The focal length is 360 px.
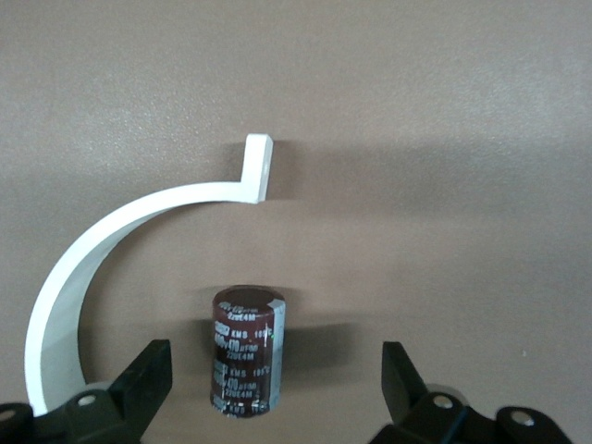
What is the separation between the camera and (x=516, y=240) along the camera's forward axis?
0.521 ft

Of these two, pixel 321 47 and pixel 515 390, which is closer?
pixel 321 47

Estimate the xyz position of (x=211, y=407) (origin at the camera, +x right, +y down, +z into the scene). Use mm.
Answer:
(-43, 89, 174)

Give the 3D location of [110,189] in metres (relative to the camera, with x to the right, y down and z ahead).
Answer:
(-0.081, -0.016, 0.154)

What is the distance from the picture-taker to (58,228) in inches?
6.18

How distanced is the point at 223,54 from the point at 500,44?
113mm

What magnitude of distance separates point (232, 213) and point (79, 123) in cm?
7.4

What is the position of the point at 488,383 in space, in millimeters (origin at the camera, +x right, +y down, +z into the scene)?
(92, 76, 172)

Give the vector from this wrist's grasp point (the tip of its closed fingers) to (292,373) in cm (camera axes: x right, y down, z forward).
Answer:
(0.7, 0.8, 0.6)

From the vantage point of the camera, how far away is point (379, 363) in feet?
0.557

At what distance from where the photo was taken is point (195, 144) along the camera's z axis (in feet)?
0.494

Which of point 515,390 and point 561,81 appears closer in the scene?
point 561,81

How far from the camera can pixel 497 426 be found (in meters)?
0.097

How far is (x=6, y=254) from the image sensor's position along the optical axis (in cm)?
15.9

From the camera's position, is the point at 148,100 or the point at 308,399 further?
the point at 308,399

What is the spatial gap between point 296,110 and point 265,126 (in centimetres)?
1.4

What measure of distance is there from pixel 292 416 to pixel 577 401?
5.48 inches

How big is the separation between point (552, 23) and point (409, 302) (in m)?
0.128

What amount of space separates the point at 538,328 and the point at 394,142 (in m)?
0.111

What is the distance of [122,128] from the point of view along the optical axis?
0.490 feet

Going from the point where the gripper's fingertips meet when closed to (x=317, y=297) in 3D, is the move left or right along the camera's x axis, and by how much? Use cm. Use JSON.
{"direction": "right", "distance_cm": 1.9}

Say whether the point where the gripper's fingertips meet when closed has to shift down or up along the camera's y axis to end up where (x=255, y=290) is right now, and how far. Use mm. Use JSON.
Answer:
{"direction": "up", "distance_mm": 34}

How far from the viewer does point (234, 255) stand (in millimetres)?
160

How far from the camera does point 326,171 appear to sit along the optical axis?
0.153m

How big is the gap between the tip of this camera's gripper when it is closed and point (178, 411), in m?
0.057
